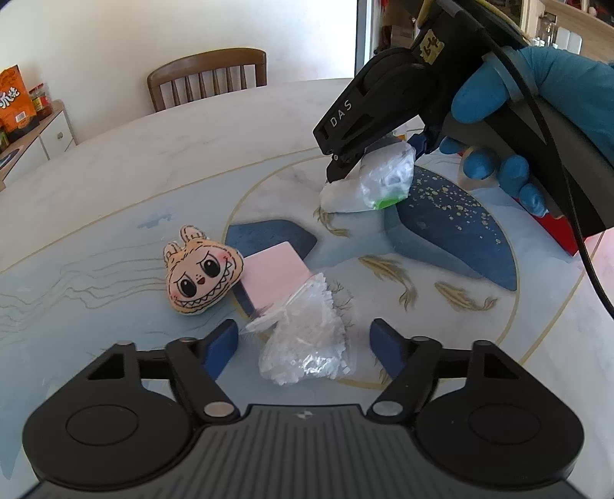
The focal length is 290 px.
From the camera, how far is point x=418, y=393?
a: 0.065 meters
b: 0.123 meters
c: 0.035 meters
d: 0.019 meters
a
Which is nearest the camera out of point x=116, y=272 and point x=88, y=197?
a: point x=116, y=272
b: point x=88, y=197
a
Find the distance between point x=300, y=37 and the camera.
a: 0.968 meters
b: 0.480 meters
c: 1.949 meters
a
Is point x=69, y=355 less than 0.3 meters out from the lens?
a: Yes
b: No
a
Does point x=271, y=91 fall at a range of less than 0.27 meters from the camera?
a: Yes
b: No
b
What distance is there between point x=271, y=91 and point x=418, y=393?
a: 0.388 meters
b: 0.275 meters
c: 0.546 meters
c
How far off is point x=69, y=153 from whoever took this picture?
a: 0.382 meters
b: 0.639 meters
a
